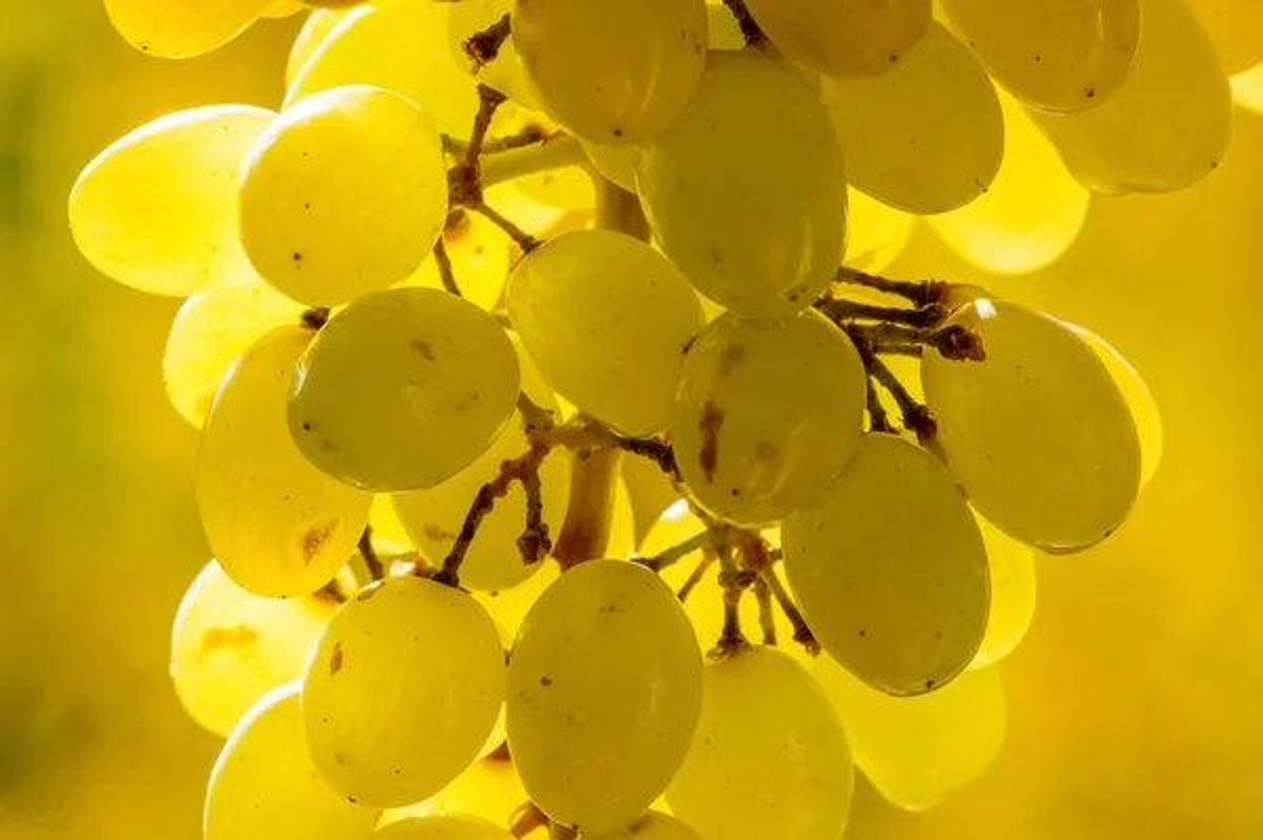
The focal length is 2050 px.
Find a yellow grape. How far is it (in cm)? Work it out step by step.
Position in the image: (270, 481)
Edges: (247, 350), (293, 594)
Size in pixels = sqrt((293 - 247)^2 + (594 - 350)^2) = 248 px
Real size ≈ 2.2 cm
Depth = focal length * real size / size in pixels = 2050 * 2.2 / 248 = 18.2 cm
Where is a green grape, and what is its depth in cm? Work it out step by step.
Position in the image: (748, 188)
Edges: (731, 53), (765, 316)
Size in pixels = sqrt((765 - 731)^2 + (316 - 53)^2) = 265 px
Real size ≈ 2.1 cm
Depth = focal length * real size / size in pixels = 2050 * 2.1 / 265 = 16.2 cm
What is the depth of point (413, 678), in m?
0.174
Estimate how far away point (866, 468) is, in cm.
17.1
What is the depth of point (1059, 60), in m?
0.167
